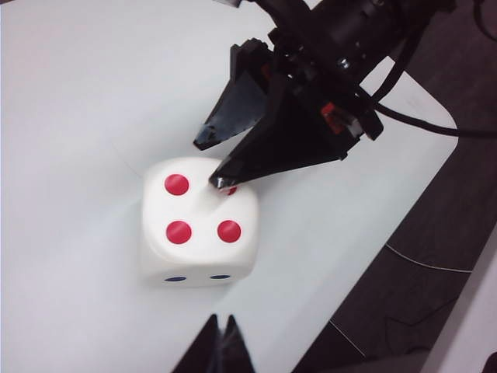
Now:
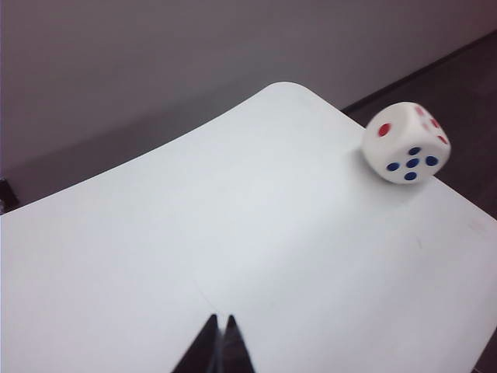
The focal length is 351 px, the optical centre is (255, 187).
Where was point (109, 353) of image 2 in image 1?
[9, 219]
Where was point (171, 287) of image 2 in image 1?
[82, 151]
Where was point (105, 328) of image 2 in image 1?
[1, 192]
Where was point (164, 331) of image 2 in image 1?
[76, 196]
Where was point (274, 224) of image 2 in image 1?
[207, 89]
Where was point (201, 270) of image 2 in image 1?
[119, 134]
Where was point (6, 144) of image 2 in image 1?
out of view
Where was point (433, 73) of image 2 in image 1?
out of view
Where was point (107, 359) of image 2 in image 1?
[7, 225]
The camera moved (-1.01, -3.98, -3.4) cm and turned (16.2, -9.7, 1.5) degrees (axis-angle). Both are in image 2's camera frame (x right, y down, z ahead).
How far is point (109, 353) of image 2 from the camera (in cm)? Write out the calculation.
In image 1: (9, 219)
Lens distortion: small
Corrected for the turn = (9, 219) rotated by (-16.2, 9.7, -1.5) degrees = (78, 322)
Shift in x = 78 - 109 = -31 px
Pixels from centre = 78 - 255 = -177 px
Depth = (focal length * move right - pixels from centre * move ahead) / shift = (351 * (-1.01) - (-177) * (-3.4)) / (-31) = (-354.51 - 601.8) / (-31) = -956.31 / (-31) = 30.8 cm
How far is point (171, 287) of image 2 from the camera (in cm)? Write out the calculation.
In image 1: (82, 151)
Lens distortion: small
Corrected for the turn = (82, 151) rotated by (-16.2, 9.7, -1.5) degrees = (150, 254)
Shift in y = 254 - 287 = -33 px
Pixels from centre = 254 - 187 = 67 px
Depth = (focal length * move down - pixels from centre * move ahead) / shift = (351 * (-3.98) - 67 * (-3.4)) / (-33) = (-1396.98 - (-227.8)) / (-33) = -1169.18 / (-33) = 35.4 cm
